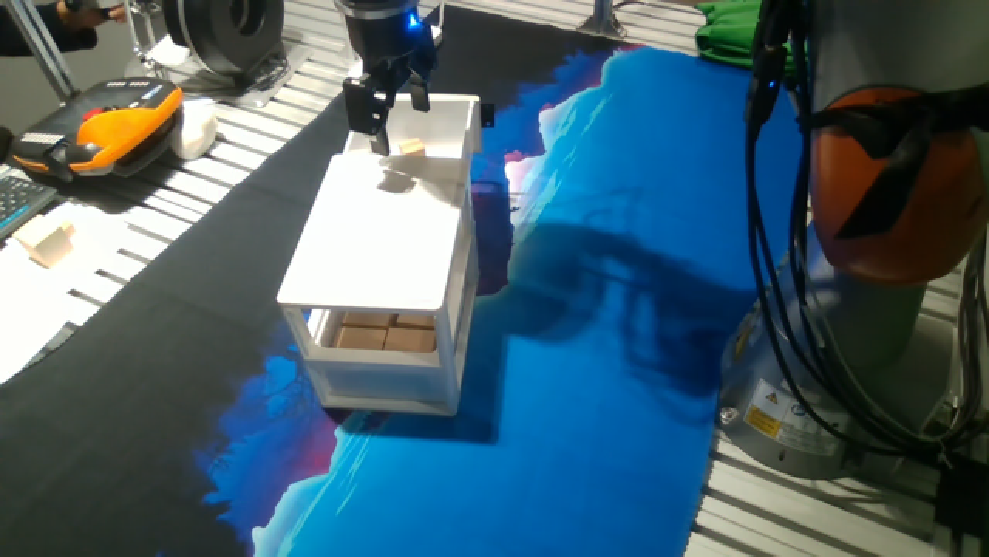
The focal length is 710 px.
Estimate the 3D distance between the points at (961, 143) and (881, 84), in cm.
6.1
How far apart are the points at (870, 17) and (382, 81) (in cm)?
45.8
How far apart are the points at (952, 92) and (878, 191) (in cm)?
7.3
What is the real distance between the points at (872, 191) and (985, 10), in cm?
12.2
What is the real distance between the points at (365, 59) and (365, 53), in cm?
0.7
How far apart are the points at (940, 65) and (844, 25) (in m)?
0.064
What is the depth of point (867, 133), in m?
0.476
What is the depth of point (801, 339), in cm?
67.0
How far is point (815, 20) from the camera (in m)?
0.502
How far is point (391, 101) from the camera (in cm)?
75.5
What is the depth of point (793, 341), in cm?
67.7
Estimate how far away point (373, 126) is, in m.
0.746
